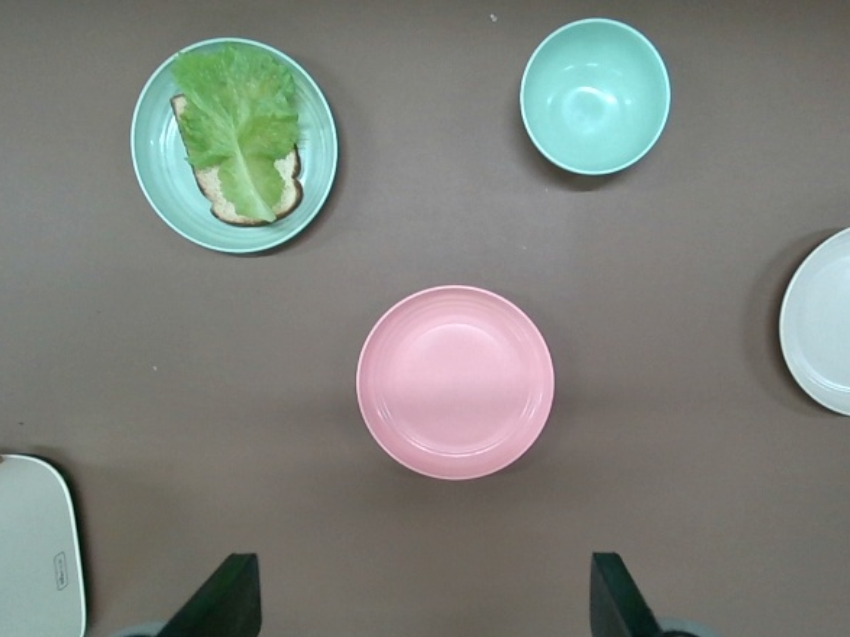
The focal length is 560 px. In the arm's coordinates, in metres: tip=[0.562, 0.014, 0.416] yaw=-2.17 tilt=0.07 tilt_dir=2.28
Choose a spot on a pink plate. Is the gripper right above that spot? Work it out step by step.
Pink plate: pixel (455, 372)
Spot straight below the gripper: (459, 350)
Error right in the picture ~ -0.005 m
Error up in the picture ~ -0.023 m
Picture right, in the arm's axes = (cos(yaw), sin(yaw)) = (cos(-2.17), sin(-2.17)) = (-0.564, -0.826)
Picture up, in the arm's axes = (-sin(yaw), cos(yaw)) = (0.826, -0.564)
Move = error right * picture right + error up * picture up = -0.005 * (-0.564, -0.826) + (-0.023) * (0.826, -0.564) = (-0.016, 0.017) m
New position = tip + move = (0.562, 0.014) + (-0.016, 0.017) = (0.546, 0.031) m
Distance to move = sqrt((-0.016)**2 + 0.017**2) = 0.023 m
Lined up (within 0.02 m)? 0.023 >= 0.02, so no
